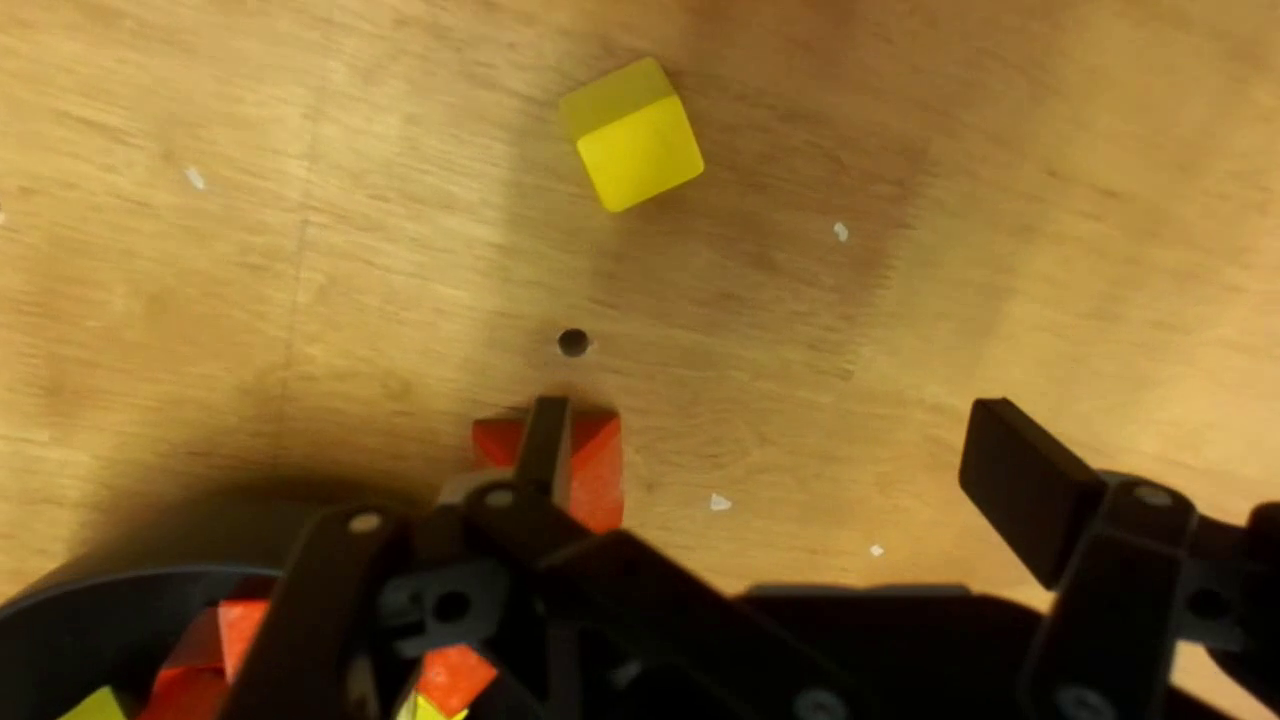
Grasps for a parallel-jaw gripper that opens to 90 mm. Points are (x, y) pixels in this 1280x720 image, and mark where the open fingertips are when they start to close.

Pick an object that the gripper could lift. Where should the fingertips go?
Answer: [[545, 174], [715, 91]]

